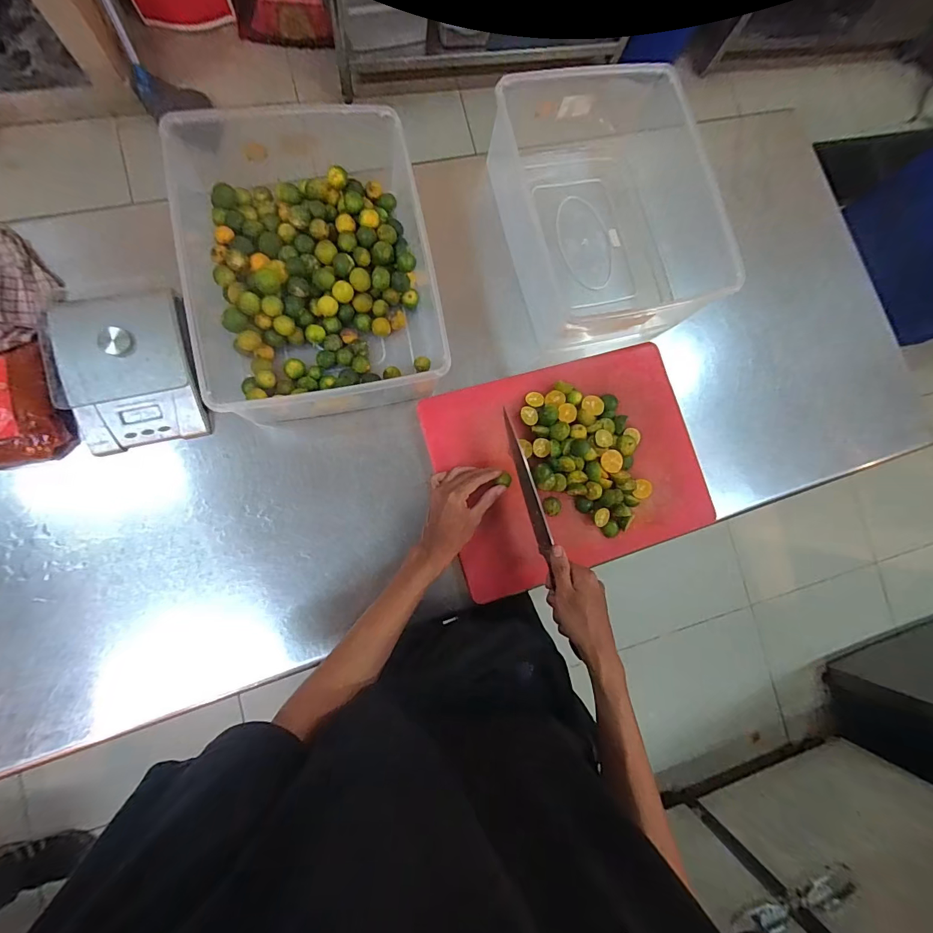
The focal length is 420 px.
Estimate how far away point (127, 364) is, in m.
0.51
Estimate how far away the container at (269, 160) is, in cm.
55.3
